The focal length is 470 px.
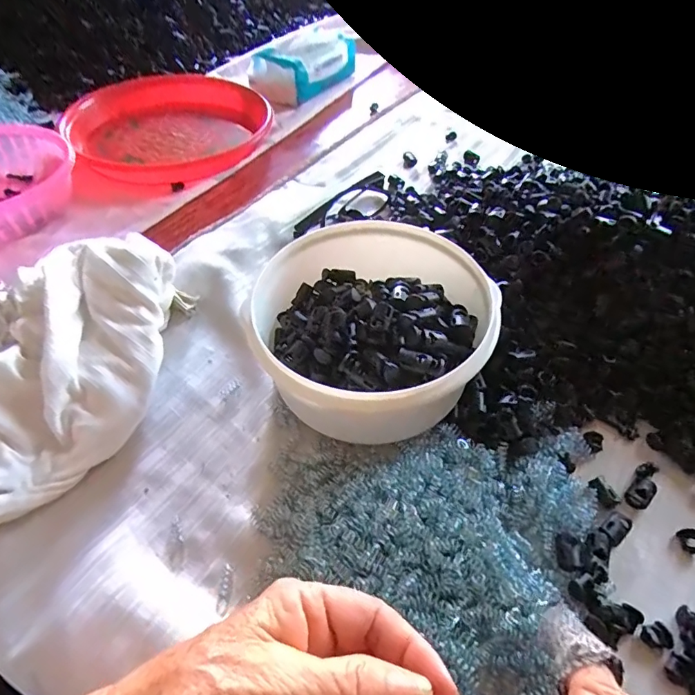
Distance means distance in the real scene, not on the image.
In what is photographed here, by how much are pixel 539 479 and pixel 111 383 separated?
29.6 cm

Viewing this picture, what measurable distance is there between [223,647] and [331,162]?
1.769 ft

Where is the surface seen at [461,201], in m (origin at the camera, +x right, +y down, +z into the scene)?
(0.107, -0.136, 0.438)

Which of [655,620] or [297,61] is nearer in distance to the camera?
[655,620]

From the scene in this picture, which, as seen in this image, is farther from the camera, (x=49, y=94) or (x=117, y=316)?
(x=49, y=94)

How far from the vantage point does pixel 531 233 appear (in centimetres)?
37.7

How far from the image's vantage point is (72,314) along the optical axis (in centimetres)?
34.2

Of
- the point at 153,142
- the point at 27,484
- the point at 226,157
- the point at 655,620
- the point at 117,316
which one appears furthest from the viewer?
the point at 153,142

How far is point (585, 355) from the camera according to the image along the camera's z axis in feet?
1.167

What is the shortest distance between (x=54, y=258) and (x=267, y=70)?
435 mm

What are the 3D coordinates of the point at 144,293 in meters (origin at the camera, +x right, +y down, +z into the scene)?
(-0.153, -0.041, 0.355)

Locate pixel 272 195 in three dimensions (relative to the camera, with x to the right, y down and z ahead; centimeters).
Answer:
(-8.4, -17.1, 52.9)

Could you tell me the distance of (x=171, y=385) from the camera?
366 millimetres

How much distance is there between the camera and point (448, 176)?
1.759 ft

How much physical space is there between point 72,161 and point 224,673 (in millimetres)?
523

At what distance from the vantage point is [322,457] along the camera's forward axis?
0.320m

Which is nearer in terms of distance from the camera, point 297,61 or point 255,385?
point 255,385

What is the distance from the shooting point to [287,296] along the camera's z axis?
359mm

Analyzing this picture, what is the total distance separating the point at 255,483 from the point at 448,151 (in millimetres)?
474

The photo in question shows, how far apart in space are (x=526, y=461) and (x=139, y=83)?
0.813m

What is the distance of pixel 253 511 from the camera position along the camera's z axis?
0.300m

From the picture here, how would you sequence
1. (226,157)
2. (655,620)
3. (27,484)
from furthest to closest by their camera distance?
(226,157) → (27,484) → (655,620)

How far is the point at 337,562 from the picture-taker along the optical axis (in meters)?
0.266
